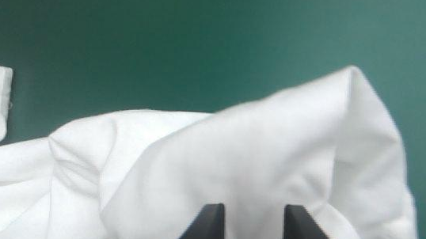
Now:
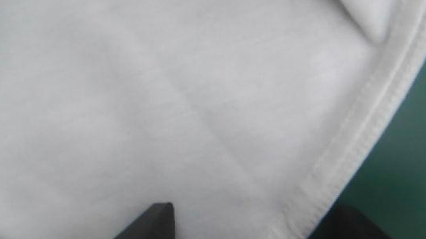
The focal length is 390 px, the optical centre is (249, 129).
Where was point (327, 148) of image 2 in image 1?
out of view
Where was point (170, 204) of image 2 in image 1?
on the gripper
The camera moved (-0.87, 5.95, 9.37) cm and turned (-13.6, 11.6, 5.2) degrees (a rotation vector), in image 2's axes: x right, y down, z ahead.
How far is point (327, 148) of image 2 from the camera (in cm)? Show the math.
In image 1: out of view, so can't triangulate
Depth ≈ 11.2 cm
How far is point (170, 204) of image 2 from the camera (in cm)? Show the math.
In image 1: it moves with the camera, so can't triangulate
Depth ≈ 11.8 cm
